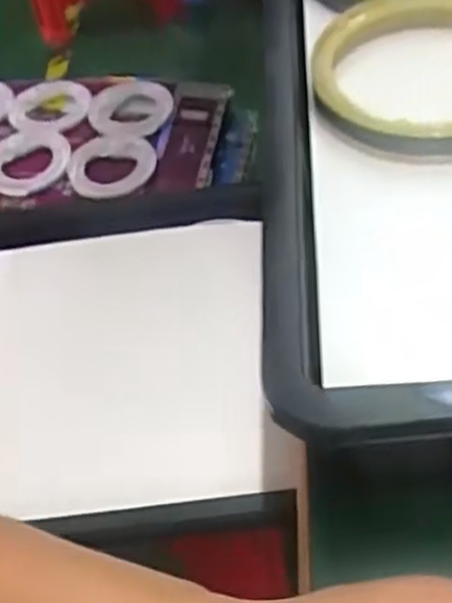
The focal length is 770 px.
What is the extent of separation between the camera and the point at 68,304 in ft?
2.646

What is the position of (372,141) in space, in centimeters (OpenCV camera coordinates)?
(7.0, -7.5, 37.3)

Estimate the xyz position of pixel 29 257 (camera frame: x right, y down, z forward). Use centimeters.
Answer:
(-19.2, -4.0, 80.1)

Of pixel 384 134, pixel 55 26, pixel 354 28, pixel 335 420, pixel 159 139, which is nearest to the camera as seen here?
pixel 335 420

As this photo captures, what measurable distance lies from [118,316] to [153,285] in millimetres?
49

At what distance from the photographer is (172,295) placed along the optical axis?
80.1 cm

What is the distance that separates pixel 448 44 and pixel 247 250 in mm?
372

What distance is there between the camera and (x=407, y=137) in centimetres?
36.8

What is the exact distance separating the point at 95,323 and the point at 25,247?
0.322ft

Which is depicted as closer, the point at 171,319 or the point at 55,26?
the point at 171,319

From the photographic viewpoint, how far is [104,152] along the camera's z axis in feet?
4.043

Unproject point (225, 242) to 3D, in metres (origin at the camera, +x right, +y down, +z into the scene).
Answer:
(0.001, -0.057, 0.790)

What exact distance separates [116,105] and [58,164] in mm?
151

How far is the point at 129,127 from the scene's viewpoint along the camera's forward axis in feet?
4.322

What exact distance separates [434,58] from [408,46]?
0.65 inches

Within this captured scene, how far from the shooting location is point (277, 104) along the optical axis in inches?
15.66

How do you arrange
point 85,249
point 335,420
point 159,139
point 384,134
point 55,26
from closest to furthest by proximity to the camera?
1. point 335,420
2. point 384,134
3. point 85,249
4. point 159,139
5. point 55,26

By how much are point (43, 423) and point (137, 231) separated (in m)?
0.225

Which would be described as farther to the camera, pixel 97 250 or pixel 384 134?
pixel 97 250

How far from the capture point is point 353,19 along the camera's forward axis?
43.4cm

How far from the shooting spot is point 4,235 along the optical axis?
2.637ft

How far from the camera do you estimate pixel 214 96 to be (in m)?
1.336

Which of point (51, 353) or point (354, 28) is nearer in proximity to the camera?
point (354, 28)
